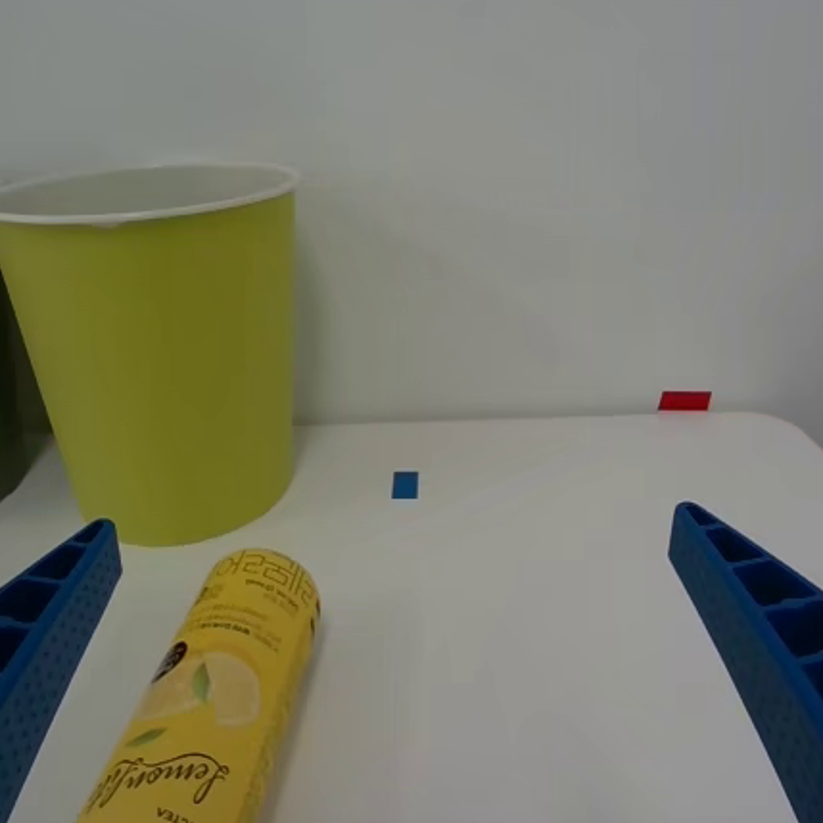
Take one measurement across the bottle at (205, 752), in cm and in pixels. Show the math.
Real size ≈ 6.3 cm
Edges: (129, 725), (273, 776)
Apparent size = √((273 - 129)² + (776 - 725)²) = 153 px
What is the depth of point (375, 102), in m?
0.564
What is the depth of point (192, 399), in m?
0.465
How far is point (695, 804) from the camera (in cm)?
31.9
